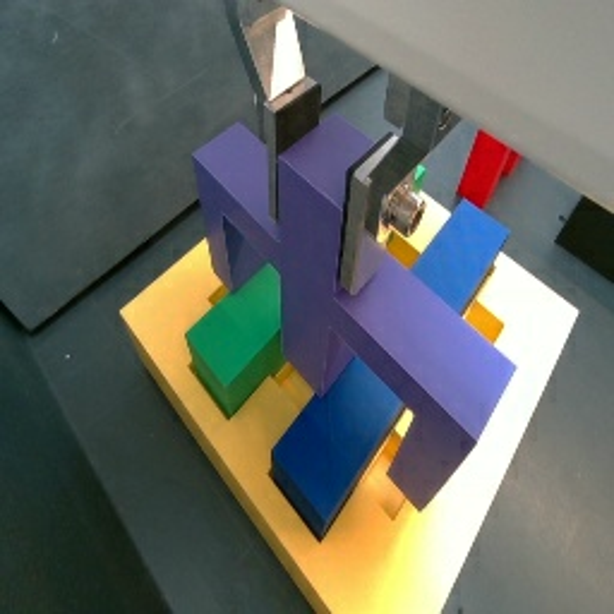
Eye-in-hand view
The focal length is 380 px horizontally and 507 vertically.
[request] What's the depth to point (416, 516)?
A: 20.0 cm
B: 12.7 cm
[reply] A: 20.0 cm
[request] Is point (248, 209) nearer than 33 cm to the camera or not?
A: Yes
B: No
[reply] A: Yes
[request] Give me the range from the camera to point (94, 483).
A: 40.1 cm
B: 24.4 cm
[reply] B: 24.4 cm
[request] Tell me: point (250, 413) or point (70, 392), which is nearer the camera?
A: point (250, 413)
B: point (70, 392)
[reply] A: point (250, 413)
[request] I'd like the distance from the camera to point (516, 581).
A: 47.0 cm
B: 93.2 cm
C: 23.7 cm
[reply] C: 23.7 cm
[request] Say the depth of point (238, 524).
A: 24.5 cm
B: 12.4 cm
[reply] A: 24.5 cm
